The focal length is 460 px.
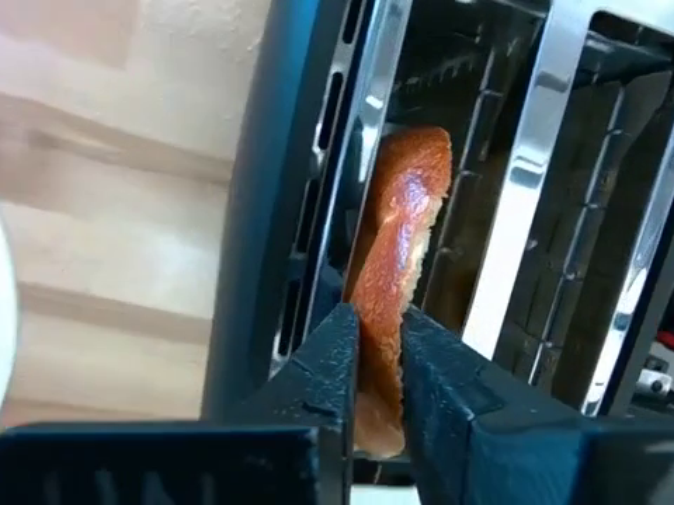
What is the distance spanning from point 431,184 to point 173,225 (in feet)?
0.70

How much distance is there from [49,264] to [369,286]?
0.25m

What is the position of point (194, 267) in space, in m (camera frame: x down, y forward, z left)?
(0.009, 0.285, 0.090)

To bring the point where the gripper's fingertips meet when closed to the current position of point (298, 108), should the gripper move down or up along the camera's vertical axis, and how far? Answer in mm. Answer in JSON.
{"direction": "up", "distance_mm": 53}

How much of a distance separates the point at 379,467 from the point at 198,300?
19.9 cm

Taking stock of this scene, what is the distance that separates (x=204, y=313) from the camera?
0.958 feet

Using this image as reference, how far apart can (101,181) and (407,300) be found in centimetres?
23.4

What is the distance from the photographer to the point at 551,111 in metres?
0.12

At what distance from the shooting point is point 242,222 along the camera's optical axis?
0.11 m

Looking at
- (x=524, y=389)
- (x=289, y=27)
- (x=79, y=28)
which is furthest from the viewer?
(x=79, y=28)

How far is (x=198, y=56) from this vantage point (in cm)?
26.0

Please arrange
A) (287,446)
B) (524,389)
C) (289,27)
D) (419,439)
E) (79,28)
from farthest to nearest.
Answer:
(79,28) → (289,27) → (419,439) → (524,389) → (287,446)

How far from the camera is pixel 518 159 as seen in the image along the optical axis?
117 mm

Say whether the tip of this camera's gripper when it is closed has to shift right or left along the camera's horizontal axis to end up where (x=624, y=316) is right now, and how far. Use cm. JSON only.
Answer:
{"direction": "right", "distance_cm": 6.9}

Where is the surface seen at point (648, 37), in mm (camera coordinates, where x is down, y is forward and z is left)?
(-59, 118, -85)

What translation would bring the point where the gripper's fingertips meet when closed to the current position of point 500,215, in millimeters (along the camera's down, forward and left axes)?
(-29, 10, -30)

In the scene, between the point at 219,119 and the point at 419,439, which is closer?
the point at 419,439

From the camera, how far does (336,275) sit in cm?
11.1

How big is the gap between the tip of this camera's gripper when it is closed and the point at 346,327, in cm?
2.4

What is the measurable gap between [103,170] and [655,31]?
26.7 centimetres

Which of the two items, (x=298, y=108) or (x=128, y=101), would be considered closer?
(x=298, y=108)

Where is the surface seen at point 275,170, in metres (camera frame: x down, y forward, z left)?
(-0.020, 0.107, 0.014)

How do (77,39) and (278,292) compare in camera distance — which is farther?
(77,39)

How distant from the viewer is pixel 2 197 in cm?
25.9

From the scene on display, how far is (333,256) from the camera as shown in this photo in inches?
4.31

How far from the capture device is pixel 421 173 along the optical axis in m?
0.10

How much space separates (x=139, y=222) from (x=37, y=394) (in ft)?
0.42
